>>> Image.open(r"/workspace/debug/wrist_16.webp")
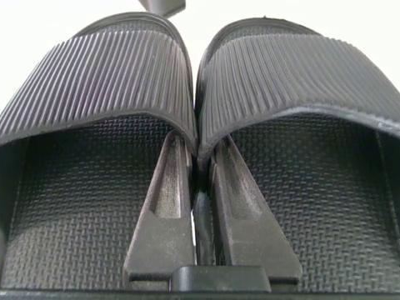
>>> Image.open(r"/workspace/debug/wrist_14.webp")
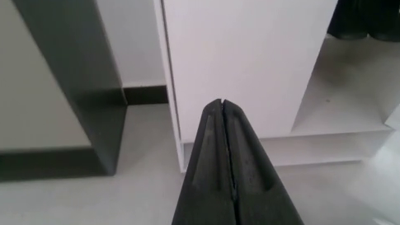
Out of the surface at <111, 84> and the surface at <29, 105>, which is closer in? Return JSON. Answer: {"estimate": "surface at <29, 105>"}
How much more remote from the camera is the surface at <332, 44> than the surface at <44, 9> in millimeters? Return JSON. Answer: {"estimate_mm": 227}
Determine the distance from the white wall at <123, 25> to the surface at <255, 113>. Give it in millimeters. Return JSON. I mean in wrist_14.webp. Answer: {"estimate_mm": 284}
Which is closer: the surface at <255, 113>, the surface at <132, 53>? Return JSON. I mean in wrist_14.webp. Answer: {"estimate": "surface at <255, 113>"}
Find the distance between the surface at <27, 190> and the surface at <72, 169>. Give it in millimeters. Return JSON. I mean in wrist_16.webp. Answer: {"estimate_mm": 20}
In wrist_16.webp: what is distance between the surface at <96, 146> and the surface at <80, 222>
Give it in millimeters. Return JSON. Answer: {"estimate_mm": 34}
